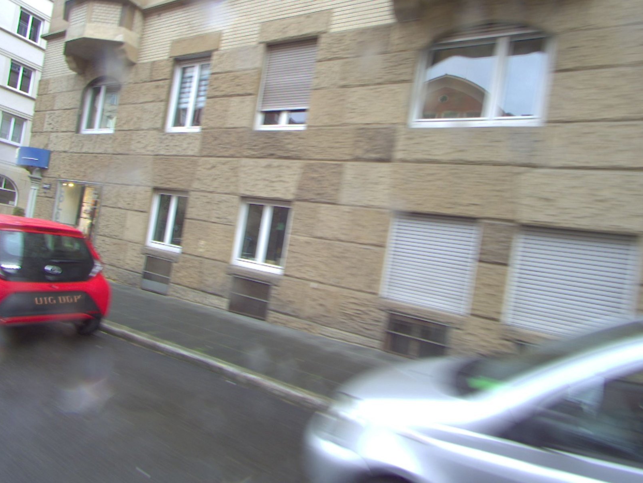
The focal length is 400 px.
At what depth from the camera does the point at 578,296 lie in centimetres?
525

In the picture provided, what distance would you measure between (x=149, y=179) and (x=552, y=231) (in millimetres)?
8772

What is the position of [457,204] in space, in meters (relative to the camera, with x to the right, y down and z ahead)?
(2.08, -0.54, 6.07)

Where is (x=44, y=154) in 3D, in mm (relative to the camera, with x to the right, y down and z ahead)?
(-8671, -2608, 12505)

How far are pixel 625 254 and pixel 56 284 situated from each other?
280 inches

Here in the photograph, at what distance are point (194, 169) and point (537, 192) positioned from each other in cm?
695

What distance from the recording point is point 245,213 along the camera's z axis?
27.7 feet

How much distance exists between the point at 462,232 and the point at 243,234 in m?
4.45

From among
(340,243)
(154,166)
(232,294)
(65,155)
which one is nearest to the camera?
(340,243)

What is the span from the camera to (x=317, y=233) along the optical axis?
726 centimetres

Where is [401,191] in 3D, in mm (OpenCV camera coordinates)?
(1312, -781, 6539)

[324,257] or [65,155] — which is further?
[65,155]

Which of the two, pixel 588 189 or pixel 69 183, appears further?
pixel 69 183

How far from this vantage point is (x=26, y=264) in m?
4.55

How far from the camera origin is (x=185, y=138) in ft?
30.8

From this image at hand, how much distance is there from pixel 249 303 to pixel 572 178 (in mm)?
5952

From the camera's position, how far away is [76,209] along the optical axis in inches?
499

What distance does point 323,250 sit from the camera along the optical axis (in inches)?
282

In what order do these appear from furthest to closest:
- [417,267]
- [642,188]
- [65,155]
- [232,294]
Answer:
[65,155]
[232,294]
[417,267]
[642,188]

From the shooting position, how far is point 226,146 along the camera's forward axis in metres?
8.65

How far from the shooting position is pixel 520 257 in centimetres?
566

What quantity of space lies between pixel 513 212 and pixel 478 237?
1.98 feet

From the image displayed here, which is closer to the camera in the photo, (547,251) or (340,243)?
(547,251)
